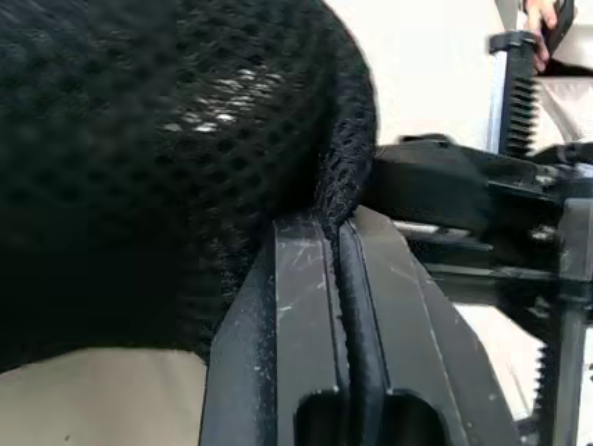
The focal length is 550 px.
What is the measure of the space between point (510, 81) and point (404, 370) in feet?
0.404

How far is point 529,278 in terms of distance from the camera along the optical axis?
5.35 inches

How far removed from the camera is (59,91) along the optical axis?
0.222 feet

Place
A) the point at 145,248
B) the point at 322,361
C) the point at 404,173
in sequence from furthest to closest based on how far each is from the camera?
the point at 404,173 → the point at 145,248 → the point at 322,361

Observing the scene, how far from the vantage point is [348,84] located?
95 mm

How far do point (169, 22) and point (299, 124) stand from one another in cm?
2.5

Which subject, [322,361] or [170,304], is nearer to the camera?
[322,361]

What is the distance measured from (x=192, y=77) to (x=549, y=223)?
101 mm

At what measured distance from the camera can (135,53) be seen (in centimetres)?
7.4

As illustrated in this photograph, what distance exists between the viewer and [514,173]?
0.440ft

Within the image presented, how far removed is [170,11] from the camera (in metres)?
0.078

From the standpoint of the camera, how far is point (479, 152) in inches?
5.12

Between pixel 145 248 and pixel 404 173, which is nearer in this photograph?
pixel 145 248

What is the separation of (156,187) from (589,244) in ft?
0.358

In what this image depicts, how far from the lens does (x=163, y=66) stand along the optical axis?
0.250ft

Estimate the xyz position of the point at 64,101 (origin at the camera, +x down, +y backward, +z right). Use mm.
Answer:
(-16, -68, -30)

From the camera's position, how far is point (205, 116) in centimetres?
7.8

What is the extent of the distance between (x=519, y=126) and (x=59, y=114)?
0.131m

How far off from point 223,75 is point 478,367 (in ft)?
0.172

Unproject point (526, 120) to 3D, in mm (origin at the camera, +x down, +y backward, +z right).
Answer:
(-30, -159, 66)

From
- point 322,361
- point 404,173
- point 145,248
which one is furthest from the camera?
point 404,173

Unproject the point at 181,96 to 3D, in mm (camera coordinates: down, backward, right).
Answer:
(-18, -77, -16)

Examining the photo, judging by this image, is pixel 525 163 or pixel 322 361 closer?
pixel 322 361
